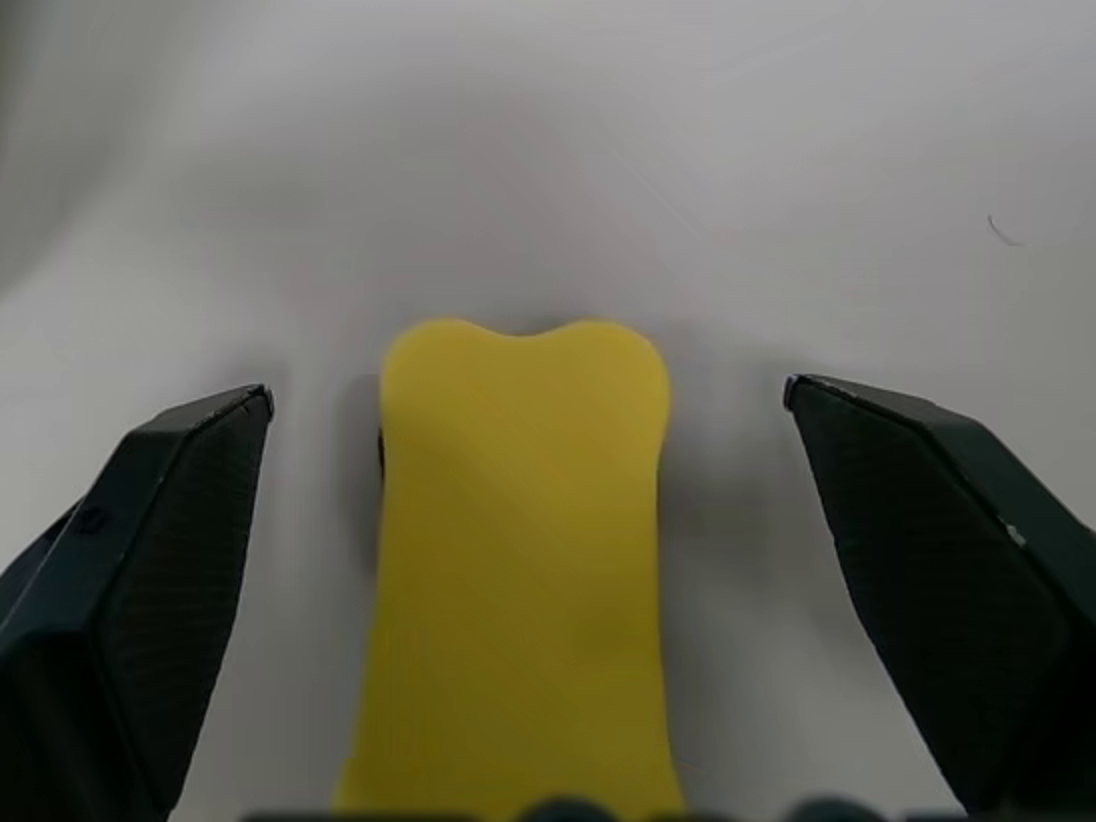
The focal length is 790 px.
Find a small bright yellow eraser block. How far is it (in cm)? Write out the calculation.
Pixel: (517, 681)
Opposite edges: (378, 568), (656, 572)
Span in pixels = √((656 − 378)² + (572 − 568)²) = 278 px
True span ≈ 3.2 cm
Distance from the camera = focal length × true span / span in pixels = 790 × 3.2 / 278 = 9.1 cm
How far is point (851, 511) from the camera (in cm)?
8.9
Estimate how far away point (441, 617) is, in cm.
8.7
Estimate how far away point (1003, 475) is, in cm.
7.0
